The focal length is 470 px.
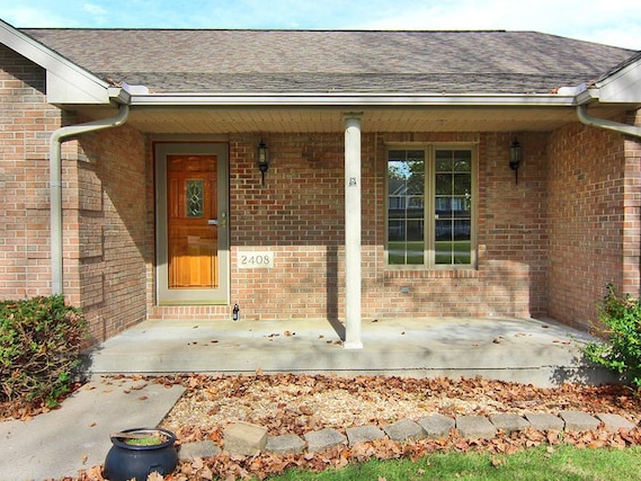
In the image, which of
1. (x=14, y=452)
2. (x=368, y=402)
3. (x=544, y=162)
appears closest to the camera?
(x=14, y=452)

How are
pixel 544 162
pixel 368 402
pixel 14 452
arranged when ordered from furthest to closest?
1. pixel 544 162
2. pixel 368 402
3. pixel 14 452

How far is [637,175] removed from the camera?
187 inches

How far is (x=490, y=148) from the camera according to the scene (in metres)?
6.40

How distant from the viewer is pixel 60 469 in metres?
3.08

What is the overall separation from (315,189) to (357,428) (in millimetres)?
3683

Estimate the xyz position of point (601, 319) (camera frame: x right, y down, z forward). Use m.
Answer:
(2.67, 0.75, 4.38)

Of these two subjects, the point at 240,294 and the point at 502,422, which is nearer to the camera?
the point at 502,422

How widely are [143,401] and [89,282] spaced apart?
162 centimetres

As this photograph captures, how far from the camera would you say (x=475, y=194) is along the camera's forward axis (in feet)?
21.3

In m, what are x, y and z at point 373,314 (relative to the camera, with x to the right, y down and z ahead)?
(0.73, 1.02, 6.43)

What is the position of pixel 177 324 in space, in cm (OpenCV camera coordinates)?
(-187, 111, 621)

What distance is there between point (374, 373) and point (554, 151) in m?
3.93

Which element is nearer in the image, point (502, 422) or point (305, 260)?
point (502, 422)

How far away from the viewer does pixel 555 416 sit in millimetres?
3613

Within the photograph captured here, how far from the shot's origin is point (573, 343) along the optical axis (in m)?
4.97

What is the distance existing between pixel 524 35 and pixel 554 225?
3784 millimetres

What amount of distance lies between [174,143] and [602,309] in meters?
5.61

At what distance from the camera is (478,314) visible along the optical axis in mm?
6436

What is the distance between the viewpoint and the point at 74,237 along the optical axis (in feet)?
15.9

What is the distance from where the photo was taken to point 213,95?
4.71 m

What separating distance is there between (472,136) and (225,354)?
14.1 ft
